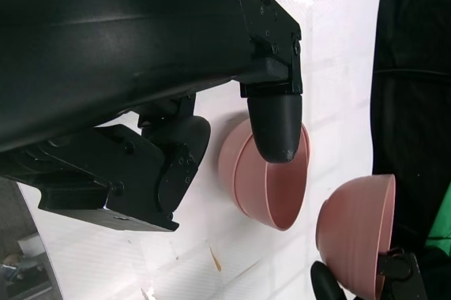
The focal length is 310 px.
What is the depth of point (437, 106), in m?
0.827
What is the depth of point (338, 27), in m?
0.447
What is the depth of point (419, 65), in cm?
81.1
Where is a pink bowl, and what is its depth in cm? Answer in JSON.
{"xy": [355, 219], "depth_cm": 25.6}
